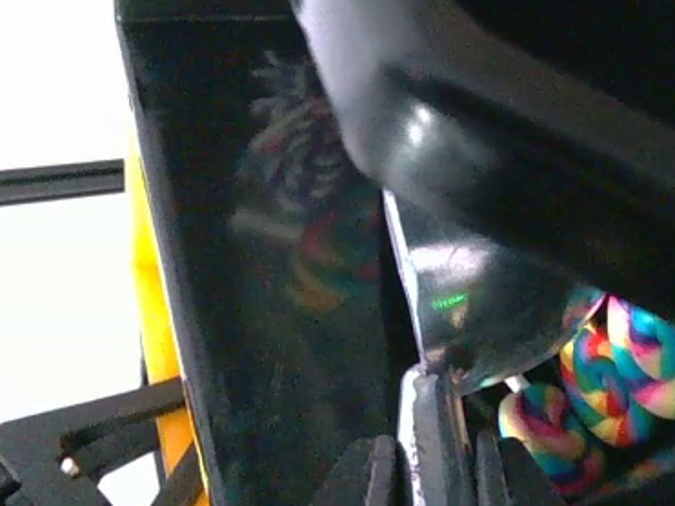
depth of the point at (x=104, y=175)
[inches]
30.3
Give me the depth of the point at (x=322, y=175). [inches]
6.6
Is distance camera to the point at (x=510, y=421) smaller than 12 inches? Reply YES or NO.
YES.
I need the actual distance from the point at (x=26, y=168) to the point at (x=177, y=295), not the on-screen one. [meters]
0.665
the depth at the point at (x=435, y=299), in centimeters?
9.8
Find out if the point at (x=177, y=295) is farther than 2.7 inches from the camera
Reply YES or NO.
YES.
